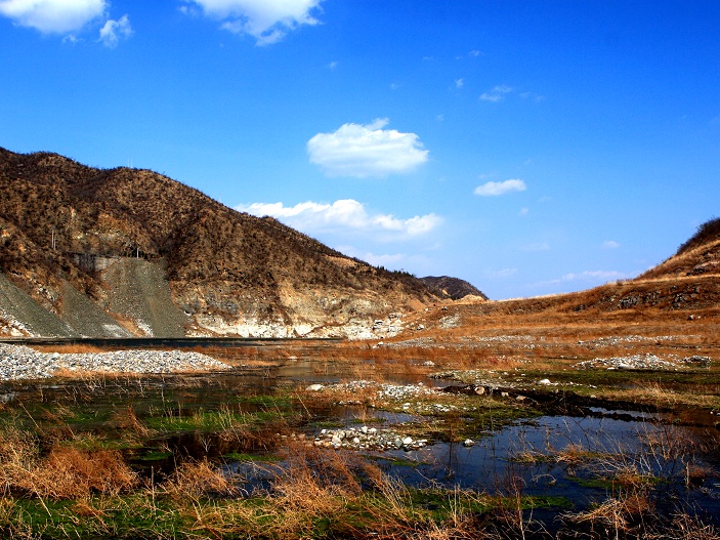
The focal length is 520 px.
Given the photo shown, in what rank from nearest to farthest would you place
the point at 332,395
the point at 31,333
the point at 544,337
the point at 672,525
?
1. the point at 672,525
2. the point at 332,395
3. the point at 544,337
4. the point at 31,333

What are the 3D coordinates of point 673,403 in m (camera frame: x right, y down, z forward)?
(11.83, 5.04, 19.30)

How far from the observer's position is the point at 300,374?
34.1 meters

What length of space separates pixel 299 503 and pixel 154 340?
75.8 meters

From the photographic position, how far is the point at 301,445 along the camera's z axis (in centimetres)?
1432

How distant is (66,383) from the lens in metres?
27.4

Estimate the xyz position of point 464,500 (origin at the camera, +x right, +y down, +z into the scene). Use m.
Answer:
(2.02, 4.44, 9.93)

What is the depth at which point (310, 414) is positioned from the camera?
19.2 m

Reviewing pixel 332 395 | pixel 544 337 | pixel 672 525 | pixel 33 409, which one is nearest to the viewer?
pixel 672 525

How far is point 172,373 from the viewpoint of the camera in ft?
110

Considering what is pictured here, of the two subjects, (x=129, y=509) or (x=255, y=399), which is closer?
(x=129, y=509)

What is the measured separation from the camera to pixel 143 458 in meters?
13.3

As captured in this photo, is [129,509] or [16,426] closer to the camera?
[129,509]

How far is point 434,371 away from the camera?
1319 inches

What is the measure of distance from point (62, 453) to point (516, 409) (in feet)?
49.2

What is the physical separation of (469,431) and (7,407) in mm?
17229

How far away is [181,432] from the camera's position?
53.8ft

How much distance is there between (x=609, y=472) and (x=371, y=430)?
6.71m

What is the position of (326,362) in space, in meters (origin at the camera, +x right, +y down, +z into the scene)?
(-2.77, 7.63, 42.81)

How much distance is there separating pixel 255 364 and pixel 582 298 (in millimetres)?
41167

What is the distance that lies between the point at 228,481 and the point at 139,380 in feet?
61.9

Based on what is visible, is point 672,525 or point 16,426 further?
point 16,426

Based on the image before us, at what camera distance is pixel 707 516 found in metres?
9.07
